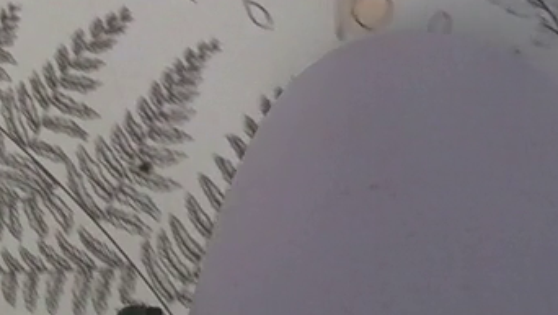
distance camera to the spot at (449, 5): 14 centimetres
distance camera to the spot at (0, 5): 12 centimetres
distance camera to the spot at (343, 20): 14 centimetres
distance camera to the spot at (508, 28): 14 centimetres
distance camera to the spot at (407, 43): 13 centimetres
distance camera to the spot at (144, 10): 13 centimetres
